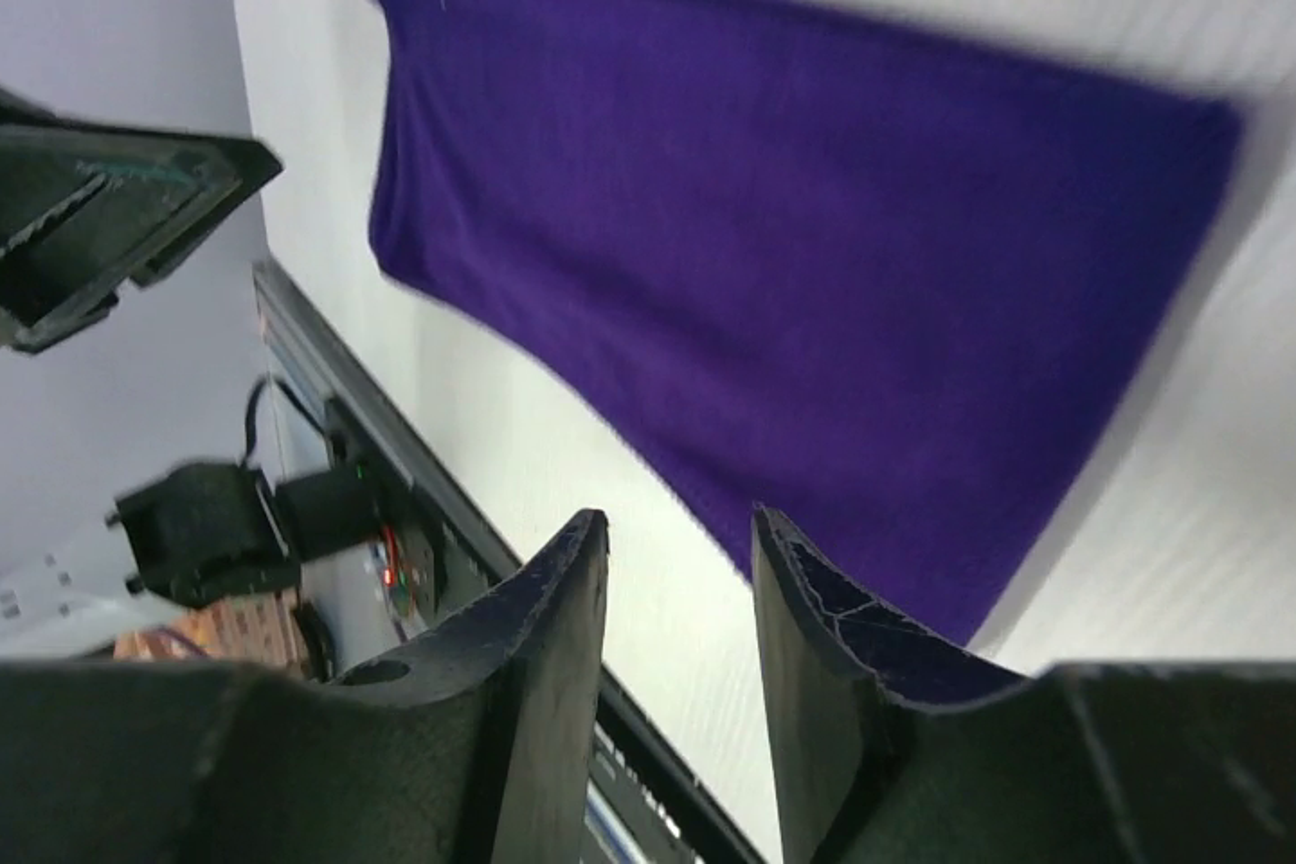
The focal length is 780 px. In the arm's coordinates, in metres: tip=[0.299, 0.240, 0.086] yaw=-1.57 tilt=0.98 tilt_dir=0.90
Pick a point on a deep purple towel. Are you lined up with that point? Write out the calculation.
Deep purple towel: at (825, 225)
Spot straight below the gripper: (899, 437)
Error right in the image ≈ -0.026 m
Error up in the image ≈ 0.050 m
Image right, in the arm's axes = (cos(yaw), sin(yaw)) = (cos(-1.57), sin(-1.57)) = (0.001, -1.000)
Image up, in the arm's axes = (-sin(yaw), cos(yaw)) = (1.000, 0.001)
Move = error right · image right + error up · image up = -0.026 · (0.001, -1.000) + 0.050 · (1.000, 0.001) = (0.050, 0.026) m
Target = tip + move = (0.299, 0.240) + (0.050, 0.026) = (0.349, 0.266) m
Distance to move = √(0.050² + 0.026²) = 0.056 m
Lined up (within 0.02 m)? 0.056 ≥ 0.02, so no
